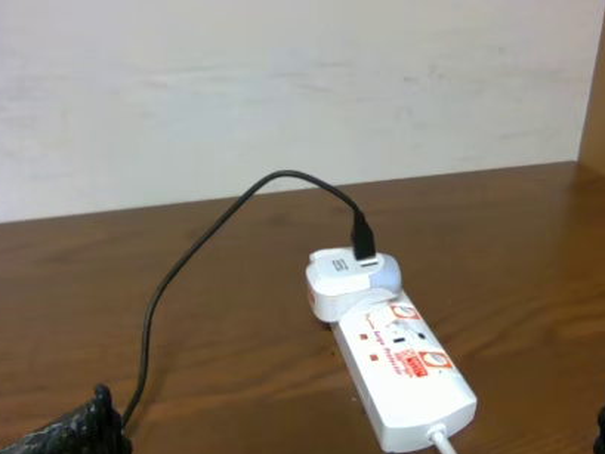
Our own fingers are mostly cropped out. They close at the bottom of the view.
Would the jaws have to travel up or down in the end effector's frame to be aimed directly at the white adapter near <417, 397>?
down
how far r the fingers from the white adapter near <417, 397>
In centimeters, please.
about 20.5 cm
